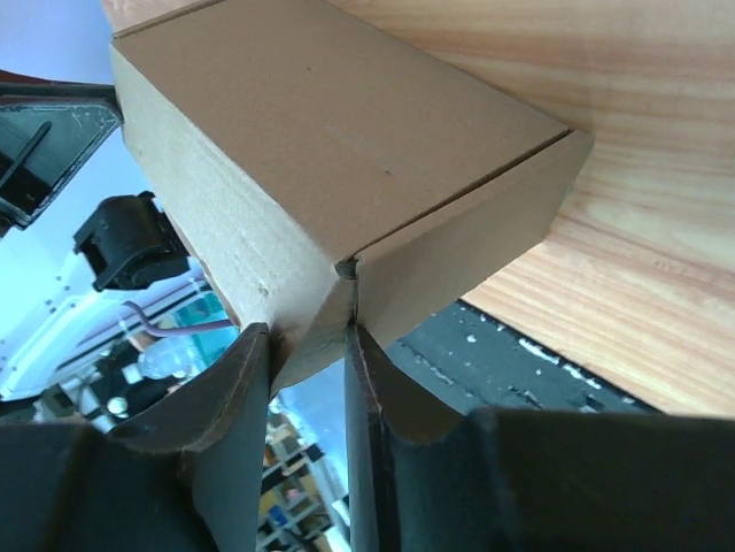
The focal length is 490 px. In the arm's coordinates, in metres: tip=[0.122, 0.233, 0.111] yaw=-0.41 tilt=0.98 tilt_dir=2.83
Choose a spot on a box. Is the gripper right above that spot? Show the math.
Box: pixel (360, 178)
Going straight down, the gripper lands at: (523, 191)
Error right in the picture: about -0.009 m
Error up in the picture: about 0.039 m
Picture right, in the arm's axes = (cos(yaw), sin(yaw)) = (cos(-0.41), sin(-0.41)) = (0.917, -0.399)
Picture up, in the arm's axes = (-sin(yaw), cos(yaw)) = (0.399, 0.917)
Move = error right * picture right + error up * picture up = -0.009 * (0.917, -0.399) + 0.039 * (0.399, 0.917) = (0.007, 0.039) m
New position = tip + move = (0.122, 0.233) + (0.007, 0.039) = (0.129, 0.272) m
Length of the move = sqrt(0.007^2 + 0.039^2) = 0.040 m
Lined up (within 0.02 m)? 0.040 >= 0.02, so no
